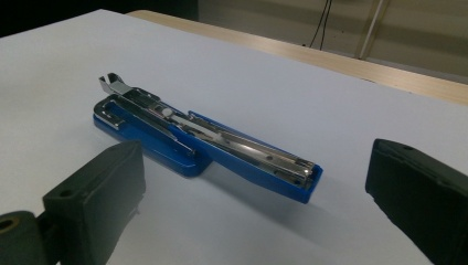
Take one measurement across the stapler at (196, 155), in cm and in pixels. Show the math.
Physical size ≈ 4.8 cm
Edge pixels: (187, 177), (212, 121)
Size in the image = √((212 − 187)² + (177 − 121)²) = 61 px
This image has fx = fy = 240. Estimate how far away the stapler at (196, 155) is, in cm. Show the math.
Depth = focal length × physical size ÷ size in the image = 240 × 4.8 ÷ 61 = 18.9 cm
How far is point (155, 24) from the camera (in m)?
0.44
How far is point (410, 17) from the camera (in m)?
1.10
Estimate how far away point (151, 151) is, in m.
0.20
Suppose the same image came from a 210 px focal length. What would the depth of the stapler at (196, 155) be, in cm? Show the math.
Depth = focal length × physical size ÷ size in the image = 210 × 4.8 ÷ 61 = 16.5 cm
